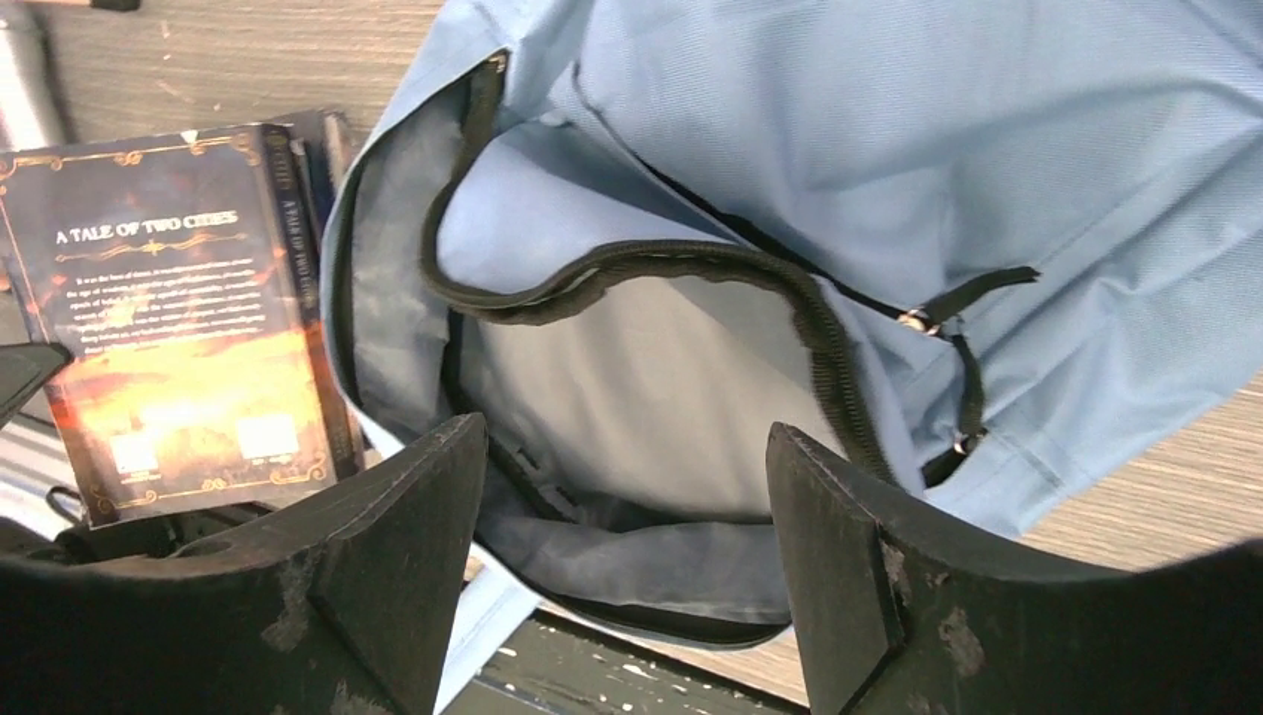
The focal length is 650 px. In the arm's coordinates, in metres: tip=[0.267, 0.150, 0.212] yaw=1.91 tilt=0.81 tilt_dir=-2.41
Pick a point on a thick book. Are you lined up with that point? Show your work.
Thick book: pixel (155, 224)
Spot straight below the gripper: (763, 344)
Gap right in the image ≈ -0.335 m
Gap up in the image ≈ 0.060 m
Image right, in the arm's axes = (cos(yaw), sin(yaw)) = (cos(1.91), sin(1.91)) = (-0.333, 0.943)
Image up, in the arm's axes = (-sin(yaw), cos(yaw)) = (-0.943, -0.333)
Move = gap right * image right + gap up * image up = -0.335 * (-0.333, 0.943) + 0.060 * (-0.943, -0.333) = (0.055, -0.336) m
Goal = tip + move = (0.267, 0.150) + (0.055, -0.336) = (0.322, -0.186) m
Distance to move = sqrt(0.055^2 + (-0.336)^2) = 0.340 m
Lined up (within 0.02 m)? 0.340 >= 0.02, so no
